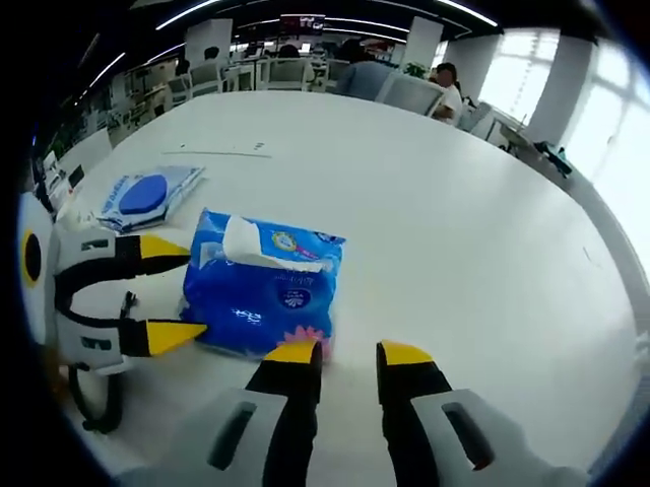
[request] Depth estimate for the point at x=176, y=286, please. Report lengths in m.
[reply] around 0.157 meters
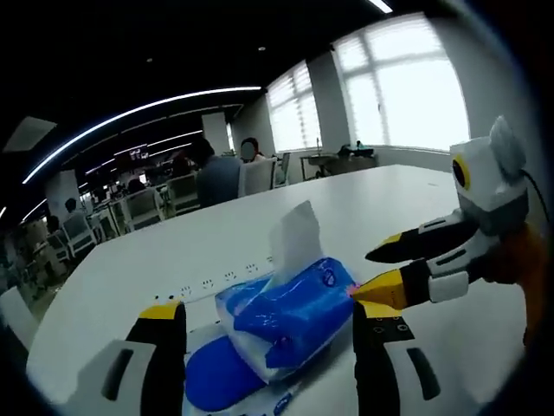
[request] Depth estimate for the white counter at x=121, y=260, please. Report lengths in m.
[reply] around 0.428 meters
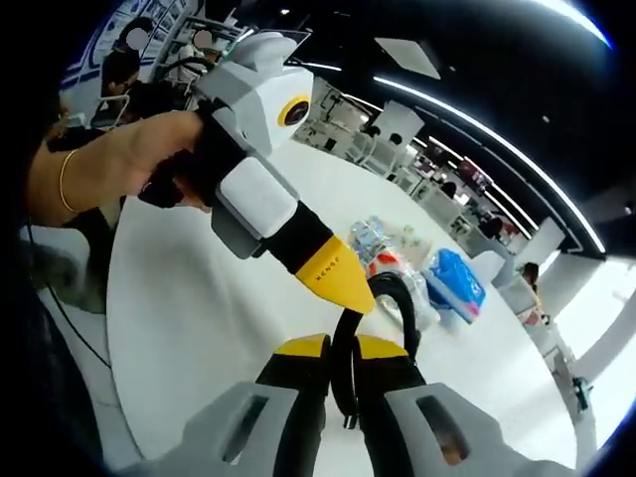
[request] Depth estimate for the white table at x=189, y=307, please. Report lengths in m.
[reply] around 0.127 meters
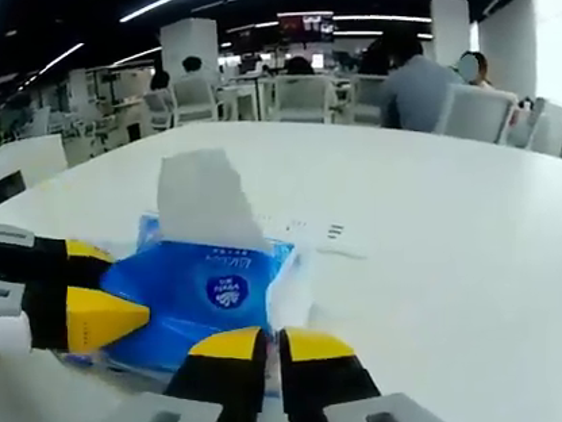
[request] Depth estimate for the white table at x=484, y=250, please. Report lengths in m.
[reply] around 0.243 meters
